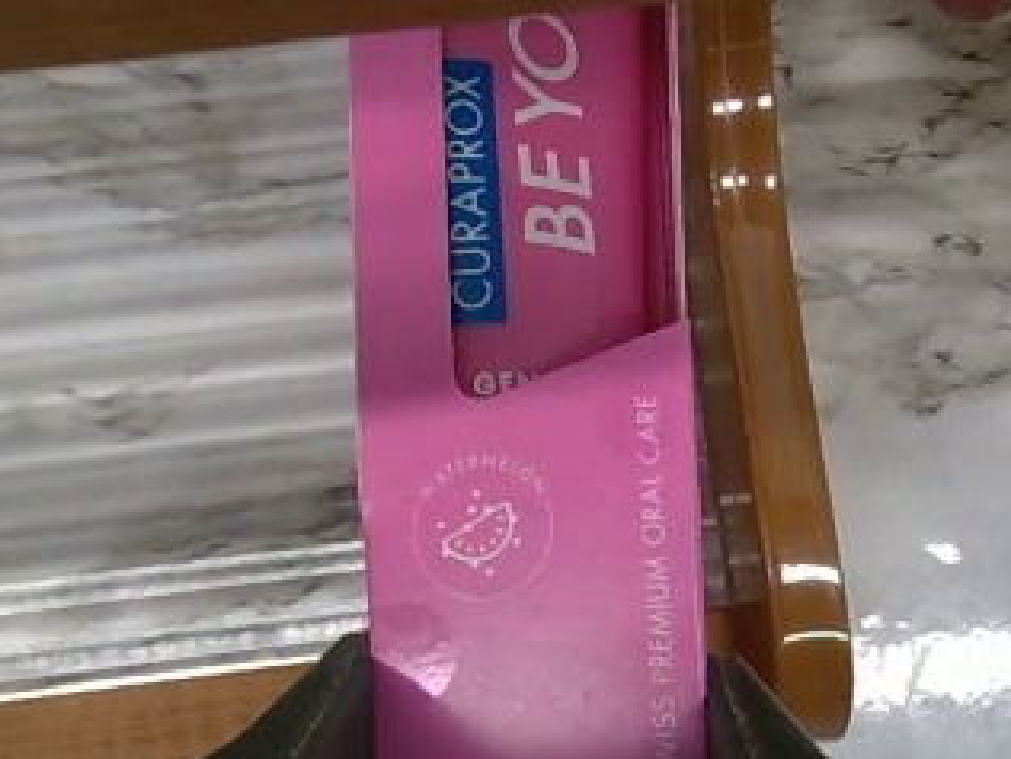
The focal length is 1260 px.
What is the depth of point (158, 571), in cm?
20.7
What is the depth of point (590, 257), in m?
0.14
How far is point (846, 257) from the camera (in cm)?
22.0
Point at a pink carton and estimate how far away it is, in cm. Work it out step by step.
Pixel: (529, 514)
Endpoints: (364, 481), (696, 464)
Apparent span = √((696 - 364)² + (481 - 464)²) = 332 px
Actual span ≈ 3.6 cm
Depth = focal length × actual span / apparent span = 1260 × 3.6 / 332 = 13.7 cm
